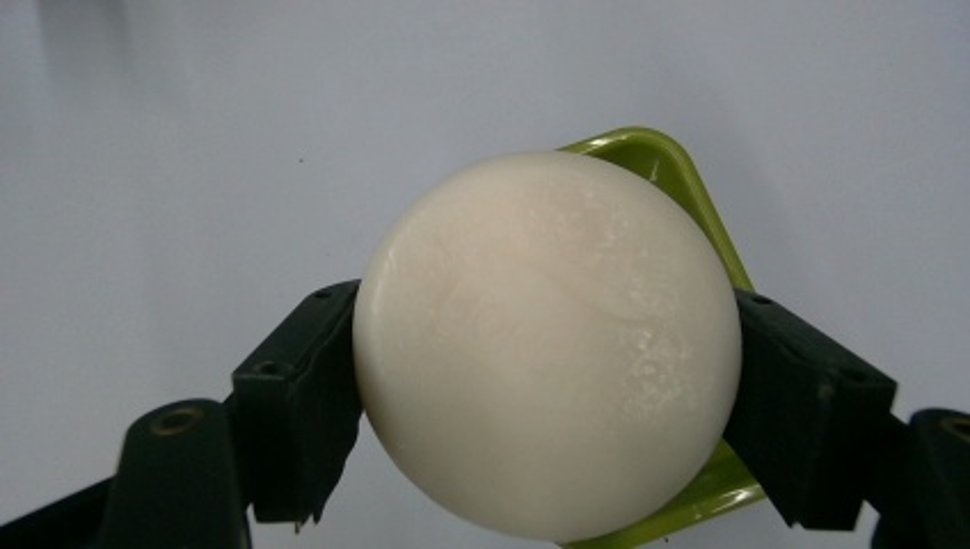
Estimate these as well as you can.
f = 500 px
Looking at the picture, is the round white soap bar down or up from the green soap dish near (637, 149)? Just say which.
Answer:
down
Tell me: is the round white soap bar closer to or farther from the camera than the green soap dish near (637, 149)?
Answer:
closer
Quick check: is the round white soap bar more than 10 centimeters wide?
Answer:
no
